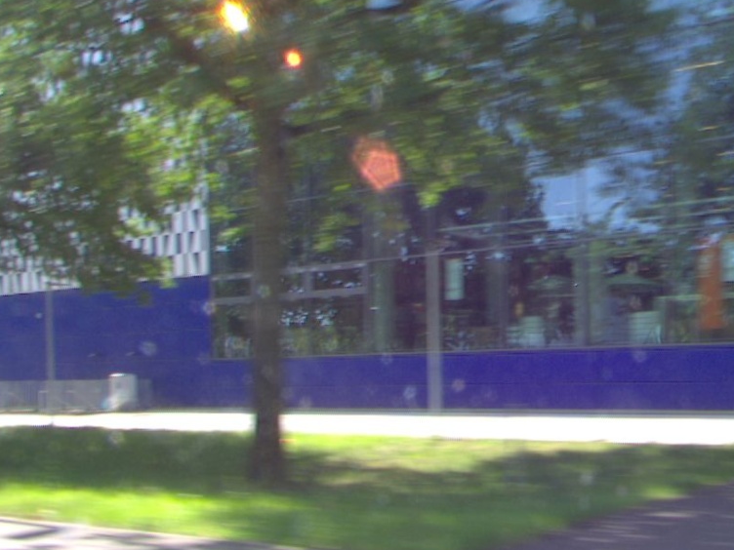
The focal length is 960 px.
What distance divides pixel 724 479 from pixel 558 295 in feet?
106

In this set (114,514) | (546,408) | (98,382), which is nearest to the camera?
(114,514)

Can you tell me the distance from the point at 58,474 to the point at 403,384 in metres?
15.3

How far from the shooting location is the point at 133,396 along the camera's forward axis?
37.8 metres

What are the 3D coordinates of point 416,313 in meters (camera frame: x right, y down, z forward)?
(2.49, 1.81, 47.96)

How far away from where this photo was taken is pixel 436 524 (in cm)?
794

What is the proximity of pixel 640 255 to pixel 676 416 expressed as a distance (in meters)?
15.8

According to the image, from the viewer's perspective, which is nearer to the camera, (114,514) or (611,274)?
(114,514)

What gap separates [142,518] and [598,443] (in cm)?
985

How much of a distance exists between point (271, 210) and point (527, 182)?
401cm

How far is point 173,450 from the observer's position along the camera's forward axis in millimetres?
20732

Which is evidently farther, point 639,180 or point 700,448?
point 700,448

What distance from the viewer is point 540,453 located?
637 inches

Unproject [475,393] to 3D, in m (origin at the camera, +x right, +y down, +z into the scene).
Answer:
(3.28, 3.41, 28.75)

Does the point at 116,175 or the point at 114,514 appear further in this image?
the point at 116,175

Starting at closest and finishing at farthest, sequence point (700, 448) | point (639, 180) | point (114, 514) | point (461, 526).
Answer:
point (461, 526)
point (114, 514)
point (639, 180)
point (700, 448)

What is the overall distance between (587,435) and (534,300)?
21213 mm

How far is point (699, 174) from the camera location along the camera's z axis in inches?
487

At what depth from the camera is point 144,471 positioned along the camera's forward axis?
1734cm

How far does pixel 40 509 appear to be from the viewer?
11.1 meters

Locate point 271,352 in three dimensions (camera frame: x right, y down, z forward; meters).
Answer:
(-1.32, 1.09, 14.29)

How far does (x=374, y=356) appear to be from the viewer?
31.6 m

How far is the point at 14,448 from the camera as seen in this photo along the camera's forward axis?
72.2 ft
